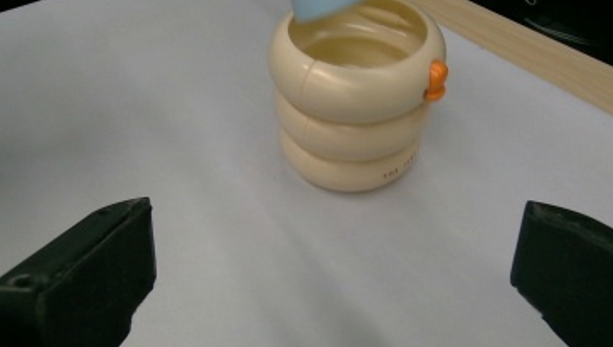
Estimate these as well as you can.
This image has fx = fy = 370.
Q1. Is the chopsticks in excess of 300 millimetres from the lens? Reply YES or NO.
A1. not found

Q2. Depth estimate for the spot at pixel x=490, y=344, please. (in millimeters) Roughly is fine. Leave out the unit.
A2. 194

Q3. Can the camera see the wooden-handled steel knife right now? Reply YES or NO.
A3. NO

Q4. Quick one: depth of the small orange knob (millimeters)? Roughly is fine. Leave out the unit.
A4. 195

